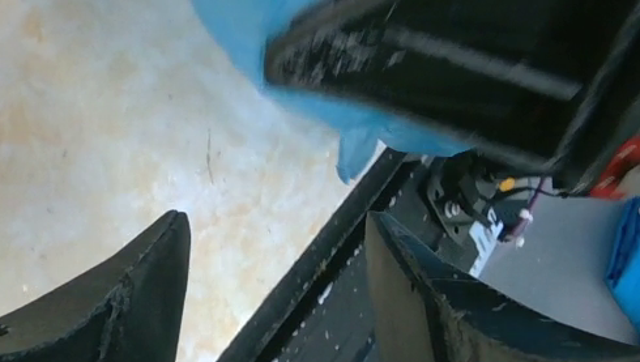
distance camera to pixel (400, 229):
13 centimeters
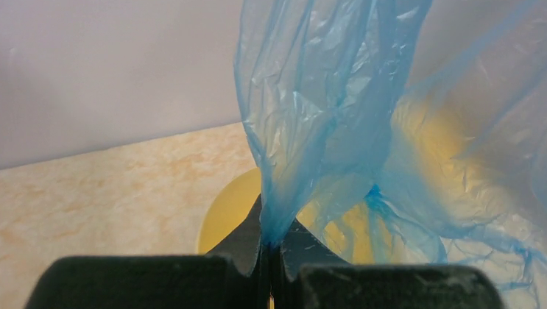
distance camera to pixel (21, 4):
45 centimeters
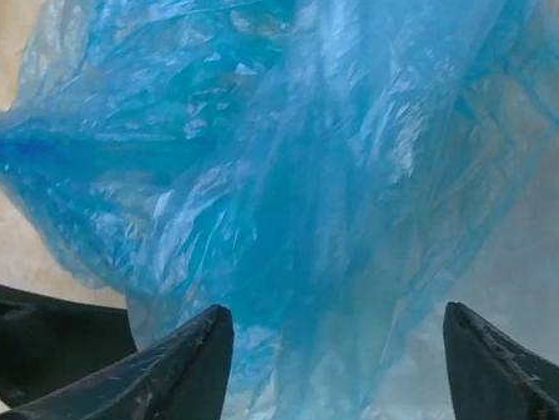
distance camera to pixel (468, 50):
14 centimeters
